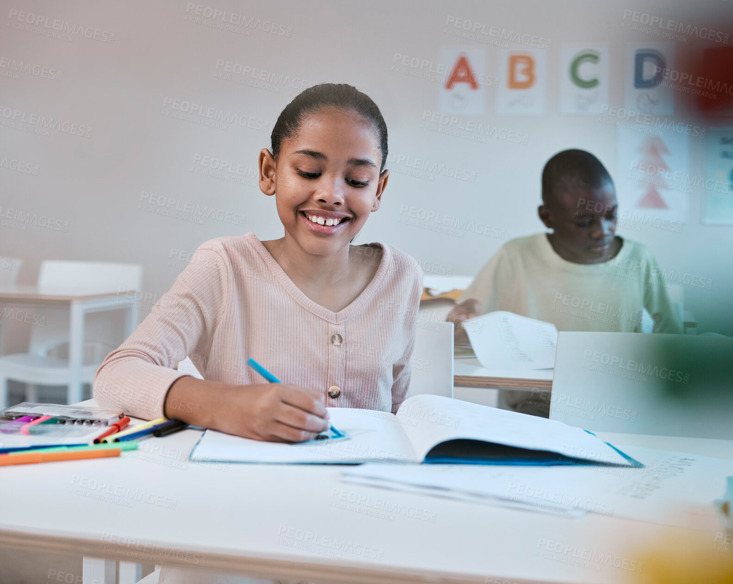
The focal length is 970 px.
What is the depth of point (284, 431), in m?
0.909
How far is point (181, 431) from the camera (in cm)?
96.9
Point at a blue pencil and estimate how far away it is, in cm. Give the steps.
Location: (278, 381)
Opposite edges: (247, 359), (341, 436)
Size in the image = √((341 - 247)² + (436 - 359)²) = 122 px
True size ≈ 12.0 cm
Depth = focal length × true size / size in the image = 970 × 12.0 / 122 = 95.4 cm
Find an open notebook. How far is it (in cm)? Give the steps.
Location: (425, 439)
Opposite edges: (194, 450), (634, 461)
Size in the image = √((634 - 194)² + (461 - 450)²) = 440 px
True size ≈ 40.9 cm
Depth = focal length × true size / size in the image = 970 × 40.9 / 440 = 90.2 cm
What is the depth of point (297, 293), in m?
1.258
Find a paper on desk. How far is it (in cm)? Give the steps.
Location: (465, 495)
Opposite edges: (341, 478), (583, 513)
Size in the image = √((583 - 341)² + (513 - 478)²) = 245 px
True size ≈ 20.1 cm
Depth = focal length × true size / size in the image = 970 × 20.1 / 245 = 79.6 cm
